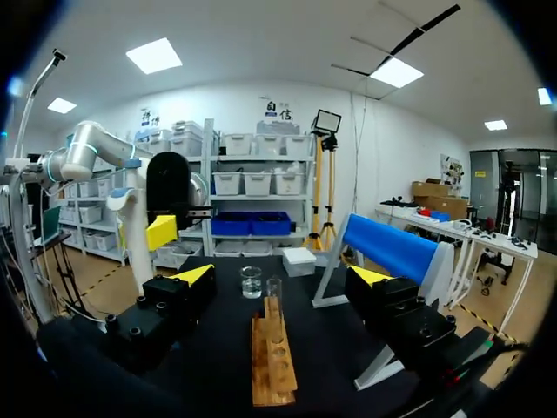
The picture puts the surface at column 199, row 127 at a depth of 192 centimetres.
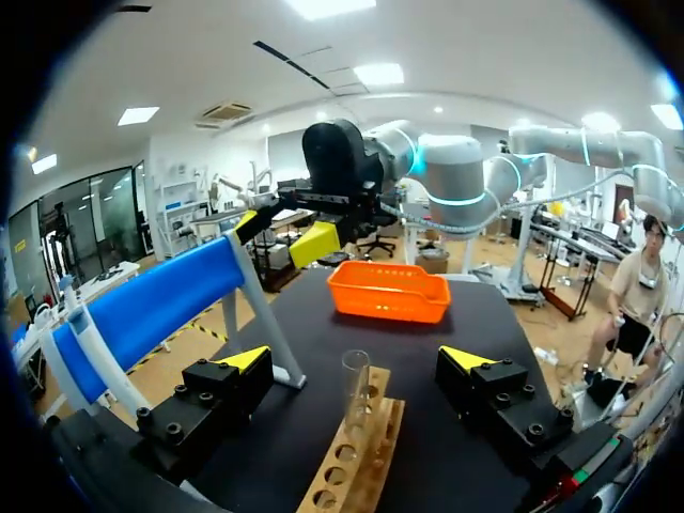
The picture puts the surface at column 291, row 323 at a depth of 53 centimetres.
